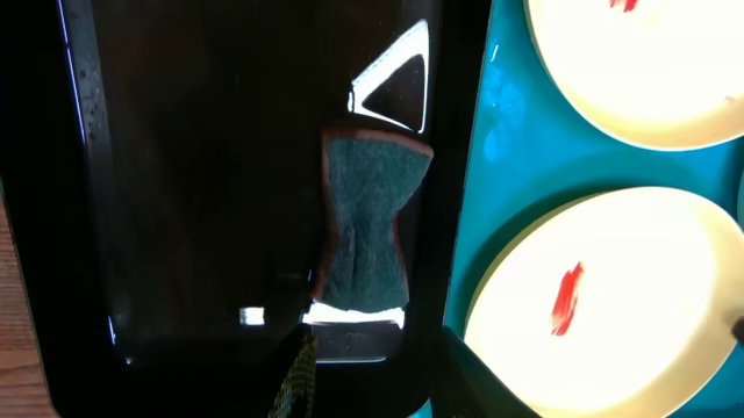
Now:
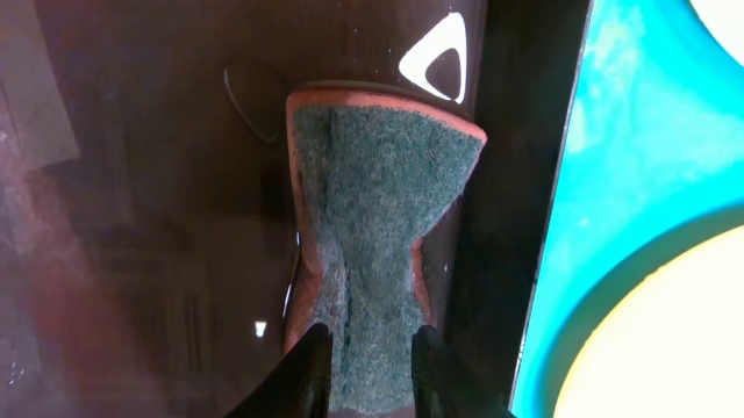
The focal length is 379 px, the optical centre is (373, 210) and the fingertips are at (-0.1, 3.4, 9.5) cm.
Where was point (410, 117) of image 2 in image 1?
[391, 145]
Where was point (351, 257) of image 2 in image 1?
[357, 221]
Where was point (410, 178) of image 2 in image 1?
[391, 177]
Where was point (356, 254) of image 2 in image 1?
[360, 220]
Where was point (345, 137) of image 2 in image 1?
[356, 155]
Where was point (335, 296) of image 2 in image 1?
[348, 245]
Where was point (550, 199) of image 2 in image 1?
[465, 178]
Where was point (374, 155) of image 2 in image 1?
[372, 165]
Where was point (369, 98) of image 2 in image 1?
[368, 133]
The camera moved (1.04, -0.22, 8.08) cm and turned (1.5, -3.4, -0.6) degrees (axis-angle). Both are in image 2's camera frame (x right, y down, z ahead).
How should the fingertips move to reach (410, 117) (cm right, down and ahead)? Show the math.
Match in image 1: (391, 145)
Lens distortion: small
Corrected for the turn = (391, 145) rotated by (-1.5, 3.4, 0.6) degrees = (414, 155)
Parallax in y = 155 - 117 = 38 px
Pixels from centre = 155 - 210 = -55 px
Depth = (focal length * move down - pixels from centre * move ahead) / parallax = (379 * (-0.22) - (-55) * 8.08) / 38 = (-83.38 - (-444.4)) / 38 = 361.02 / 38 = 9.5 cm
Right of the camera = (x - centre x) * depth / focal length = (410 - 373) * 9.5 / 379 = 0.9 cm
Down from the camera = (y - centre y) * depth / focal length = (117 - 210) * 9.5 / 379 = -2.3 cm
From the fingertips = (right, down, depth) - fingertips = (0.9, -2.3, 9.5) - (-0.1, 3.4, 9.5) = (1.0, -5.7, 0.0) cm
Between the fingers? no
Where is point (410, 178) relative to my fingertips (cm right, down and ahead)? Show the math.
Match in image 1: (391, 177)
Lens distortion: small
Corrected for the turn = (391, 177) rotated by (-1.5, 3.4, 0.6) degrees = (414, 187)
Parallax in y = 187 - 178 = 9 px, too small to triangulate
Estimated depth ≈ 9.6 cm
Right of the camera = (x - centre x) * depth / focal length = (410 - 373) * 9.6 / 379 = 0.9 cm
Down from the camera = (y - centre y) * depth / focal length = (178 - 210) * 9.6 / 379 = -0.8 cm
From the fingertips = (right, down, depth) - fingertips = (0.9, -0.8, 9.6) - (-0.1, 3.4, 9.5) = (1.0, -4.2, 0.1) cm
Between the fingers? no
